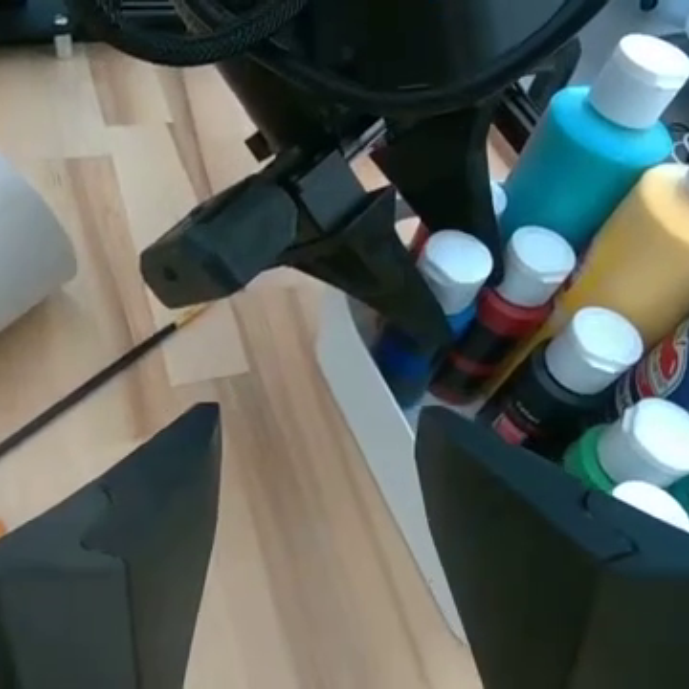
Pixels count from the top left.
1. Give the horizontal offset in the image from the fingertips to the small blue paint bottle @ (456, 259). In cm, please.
6.0 centimeters to the right
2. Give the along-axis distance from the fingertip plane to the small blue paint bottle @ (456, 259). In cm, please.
13.7 centimeters
